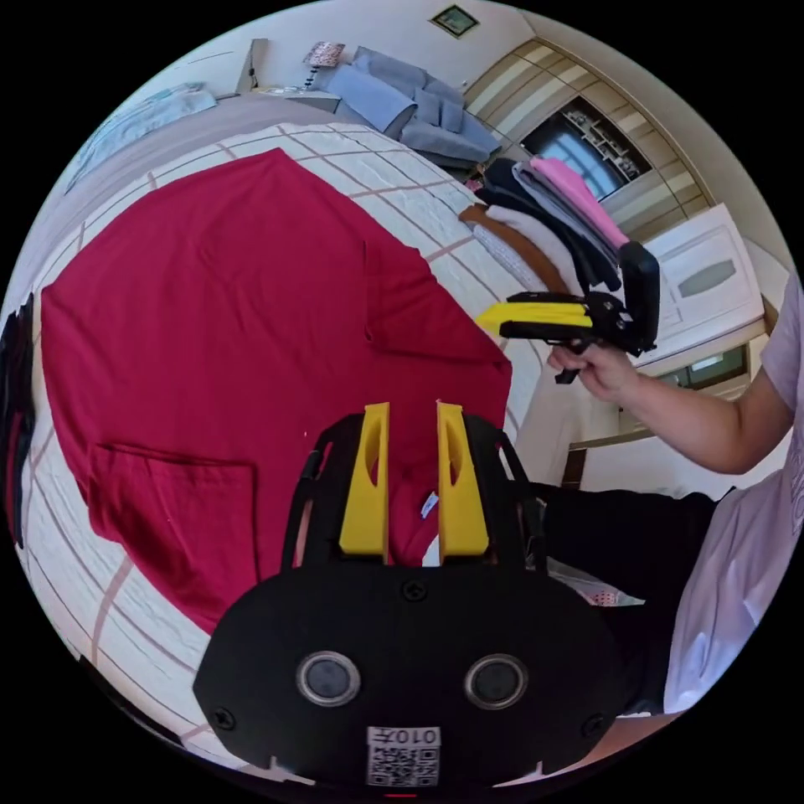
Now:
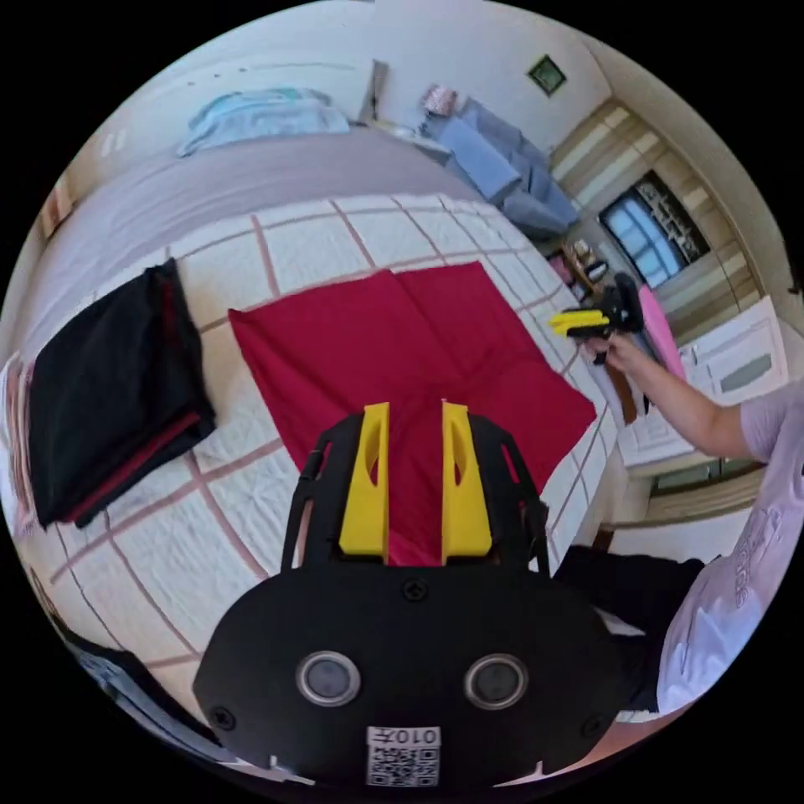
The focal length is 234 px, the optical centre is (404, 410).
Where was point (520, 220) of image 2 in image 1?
[425, 149]
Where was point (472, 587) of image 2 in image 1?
on the gripper
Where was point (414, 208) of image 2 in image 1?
[239, 141]
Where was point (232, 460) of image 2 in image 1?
out of view
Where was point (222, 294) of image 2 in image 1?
out of view
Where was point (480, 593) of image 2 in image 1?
on the gripper
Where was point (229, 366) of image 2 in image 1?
out of view
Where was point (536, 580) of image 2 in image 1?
on the gripper
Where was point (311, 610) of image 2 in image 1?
on the gripper
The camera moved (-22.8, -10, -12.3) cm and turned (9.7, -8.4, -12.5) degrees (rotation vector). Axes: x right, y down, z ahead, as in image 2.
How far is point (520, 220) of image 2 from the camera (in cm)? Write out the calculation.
Same point in image 1: (425, 149)
Lens distortion: too large to triangulate
Estimated depth ≈ 148.7 cm
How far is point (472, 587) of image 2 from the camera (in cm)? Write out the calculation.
Same point in image 1: it moves with the camera, so can't triangulate
Estimated depth ≈ 4.6 cm
